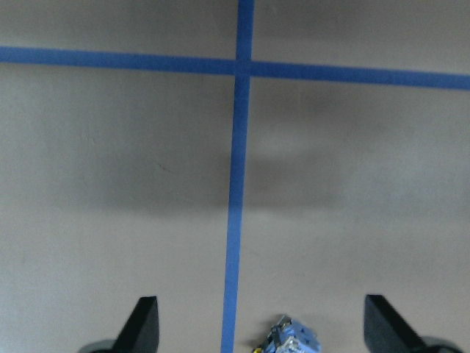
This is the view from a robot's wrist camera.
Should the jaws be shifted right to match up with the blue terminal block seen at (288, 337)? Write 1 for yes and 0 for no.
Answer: 1
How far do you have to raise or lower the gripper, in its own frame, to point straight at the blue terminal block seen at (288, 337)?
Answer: Down: 6.5 cm.
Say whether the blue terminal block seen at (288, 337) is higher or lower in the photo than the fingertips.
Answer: Lower.
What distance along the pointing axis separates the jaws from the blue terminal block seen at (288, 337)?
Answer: Approximately 7.6 cm.
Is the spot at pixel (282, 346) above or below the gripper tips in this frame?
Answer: Below.
